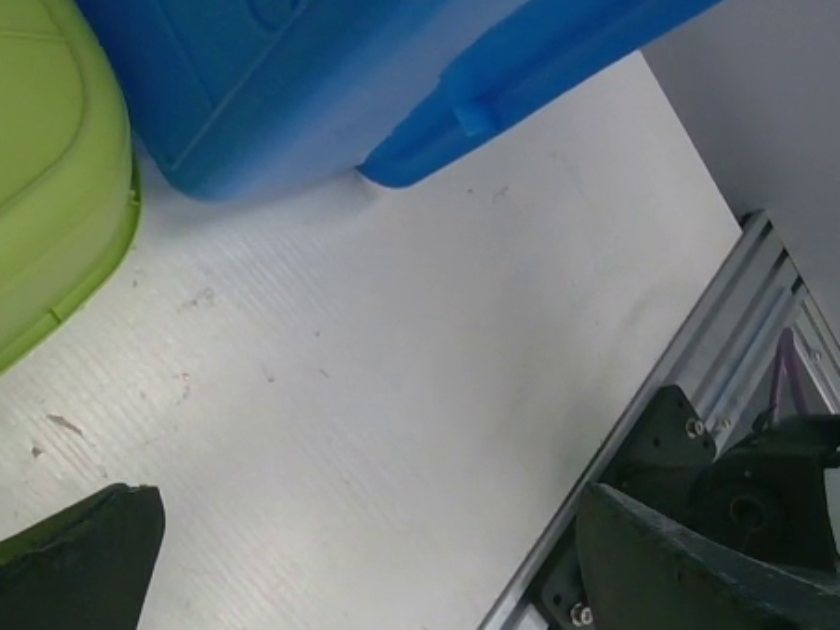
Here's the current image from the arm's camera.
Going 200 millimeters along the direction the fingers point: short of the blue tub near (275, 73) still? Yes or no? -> no
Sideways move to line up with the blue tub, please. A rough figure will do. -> 29 millimeters to the left
